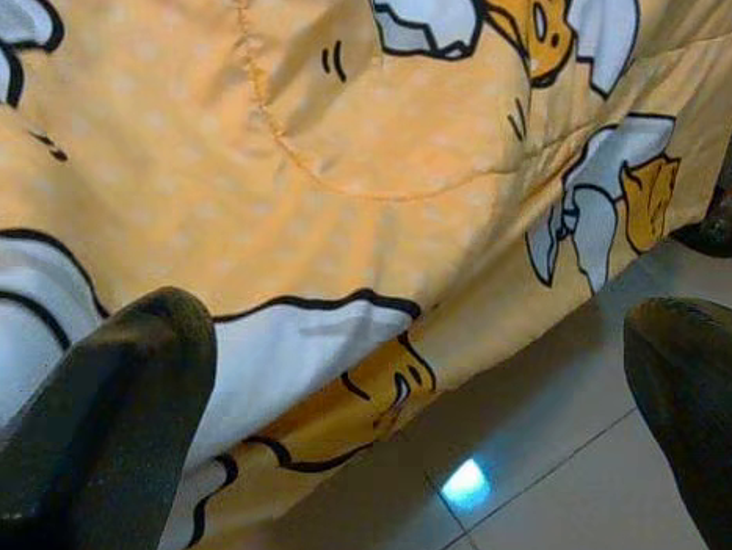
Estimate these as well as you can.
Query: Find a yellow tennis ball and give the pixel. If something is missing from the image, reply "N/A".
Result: N/A
Query: Can the camera see the hanging quilt right now? Answer yes or no.
Result: Yes
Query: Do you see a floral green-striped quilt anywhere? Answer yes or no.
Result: No
